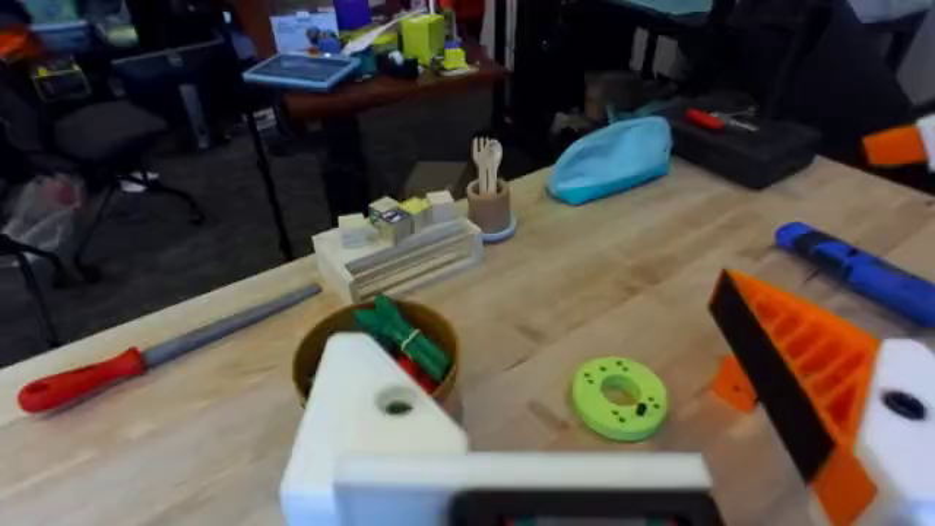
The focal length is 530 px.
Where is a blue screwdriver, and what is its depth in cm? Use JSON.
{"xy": [862, 271], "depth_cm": 61.7}
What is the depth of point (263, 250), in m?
2.22
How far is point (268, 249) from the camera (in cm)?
223.0
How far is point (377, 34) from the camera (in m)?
1.67
